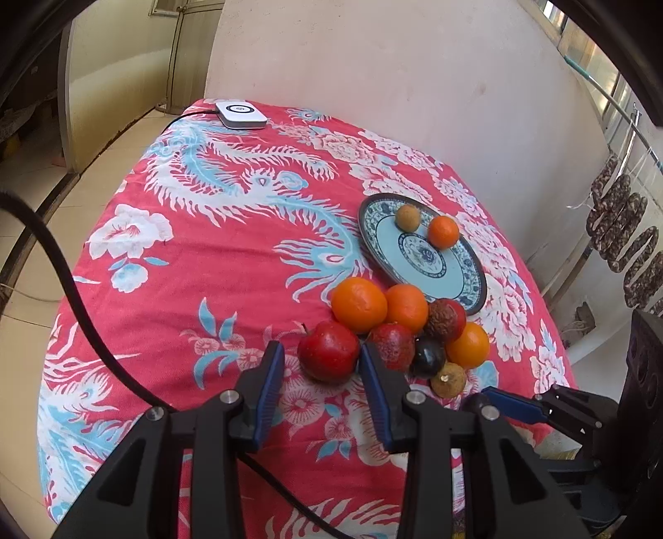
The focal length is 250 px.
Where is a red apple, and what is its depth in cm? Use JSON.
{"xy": [328, 357], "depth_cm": 11.2}
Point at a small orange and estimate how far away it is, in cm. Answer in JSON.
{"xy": [444, 232], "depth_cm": 22.5}
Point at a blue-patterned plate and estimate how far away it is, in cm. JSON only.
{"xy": [456, 278], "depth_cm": 22.4}
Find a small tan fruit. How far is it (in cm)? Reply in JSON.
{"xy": [408, 217], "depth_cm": 22.3}
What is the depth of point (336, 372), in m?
0.113
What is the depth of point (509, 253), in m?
0.334
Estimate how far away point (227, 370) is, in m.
0.117
